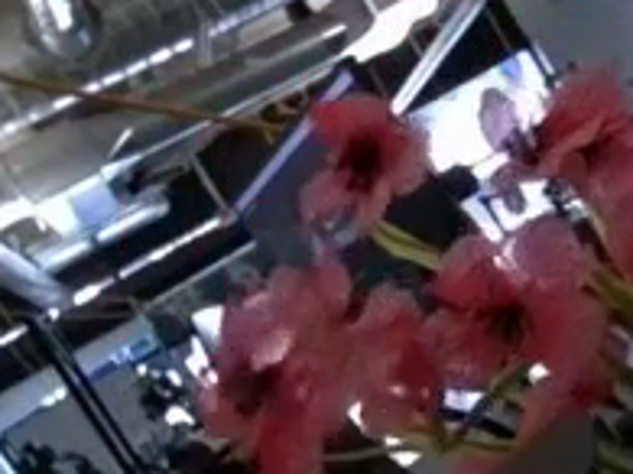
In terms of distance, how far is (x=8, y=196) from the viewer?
18.492 ft

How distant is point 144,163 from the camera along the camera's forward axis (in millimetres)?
5878

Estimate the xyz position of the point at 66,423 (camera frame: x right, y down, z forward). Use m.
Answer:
(-1.135, 0.891, 5.456)

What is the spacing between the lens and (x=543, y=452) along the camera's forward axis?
0.09 meters

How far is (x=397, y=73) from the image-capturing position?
5.71 meters

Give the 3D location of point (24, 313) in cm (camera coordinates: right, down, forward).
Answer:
(-136.0, 37.9, 566.9)

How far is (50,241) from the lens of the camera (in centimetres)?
576.4

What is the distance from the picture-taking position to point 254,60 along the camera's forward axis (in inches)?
224.63

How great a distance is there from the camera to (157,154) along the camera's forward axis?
19.207 feet

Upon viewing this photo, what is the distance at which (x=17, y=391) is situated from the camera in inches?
218.45

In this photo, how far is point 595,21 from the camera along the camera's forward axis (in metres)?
5.39

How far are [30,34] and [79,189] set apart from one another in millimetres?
1084

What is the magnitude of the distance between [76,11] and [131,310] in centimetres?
155.3

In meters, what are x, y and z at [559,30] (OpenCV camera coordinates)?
(1.252, -1.078, 5.423)
